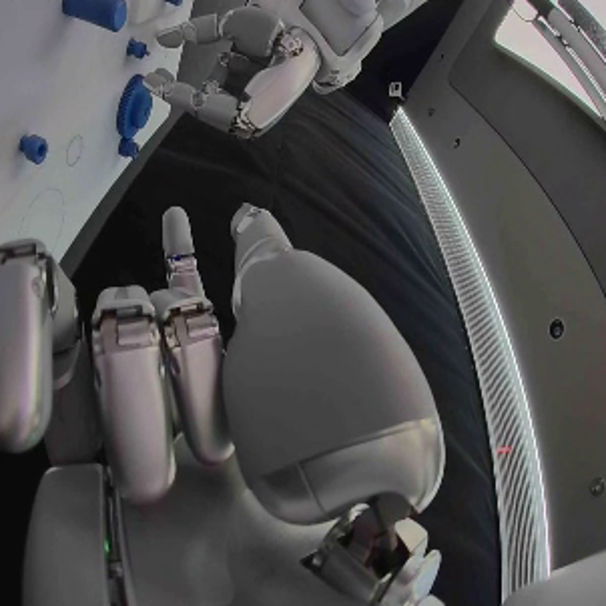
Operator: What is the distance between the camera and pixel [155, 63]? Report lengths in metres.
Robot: 0.243
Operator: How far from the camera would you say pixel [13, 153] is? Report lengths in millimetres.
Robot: 85
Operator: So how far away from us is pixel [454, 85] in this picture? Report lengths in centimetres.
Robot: 241.8
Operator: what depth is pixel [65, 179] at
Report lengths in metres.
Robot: 0.163
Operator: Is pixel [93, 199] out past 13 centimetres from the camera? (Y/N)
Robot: Y
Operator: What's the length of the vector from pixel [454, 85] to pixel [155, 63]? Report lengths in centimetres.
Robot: 334.6
